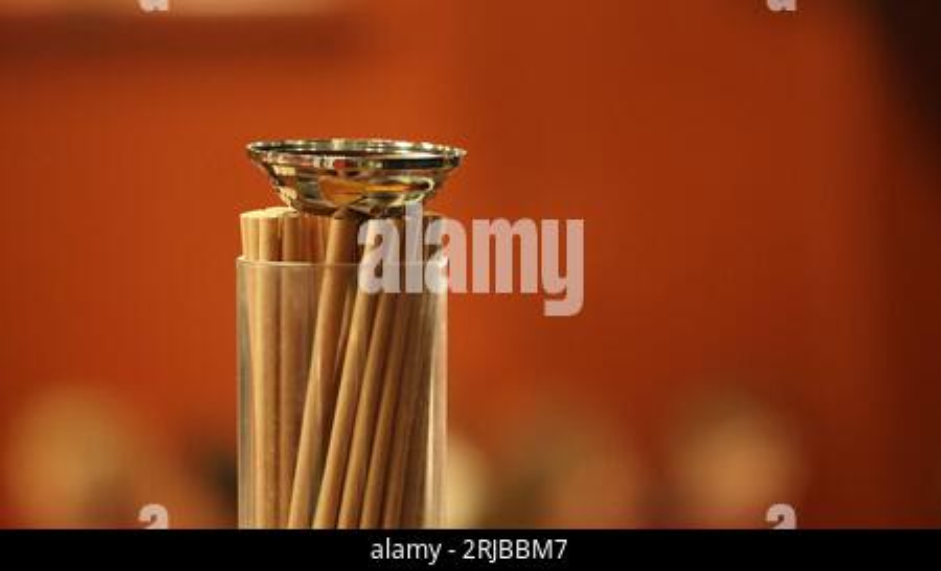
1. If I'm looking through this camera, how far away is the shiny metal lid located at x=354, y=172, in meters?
0.730
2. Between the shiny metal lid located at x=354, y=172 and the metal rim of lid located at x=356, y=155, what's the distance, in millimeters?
43
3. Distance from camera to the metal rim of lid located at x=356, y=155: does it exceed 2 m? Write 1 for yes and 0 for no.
0
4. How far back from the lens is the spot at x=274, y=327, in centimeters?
73.2
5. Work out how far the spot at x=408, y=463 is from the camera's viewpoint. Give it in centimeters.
74.4
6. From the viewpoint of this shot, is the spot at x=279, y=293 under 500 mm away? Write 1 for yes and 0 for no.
0
